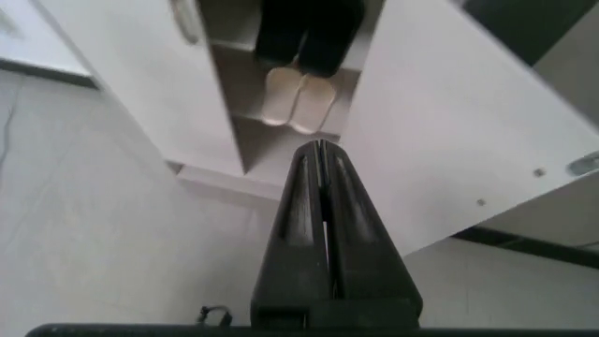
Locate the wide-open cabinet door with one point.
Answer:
(449, 122)

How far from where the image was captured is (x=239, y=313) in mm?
835

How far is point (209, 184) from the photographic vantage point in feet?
3.142

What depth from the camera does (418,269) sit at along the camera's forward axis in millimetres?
936

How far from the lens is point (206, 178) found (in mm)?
950

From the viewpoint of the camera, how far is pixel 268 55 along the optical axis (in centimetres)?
54.1
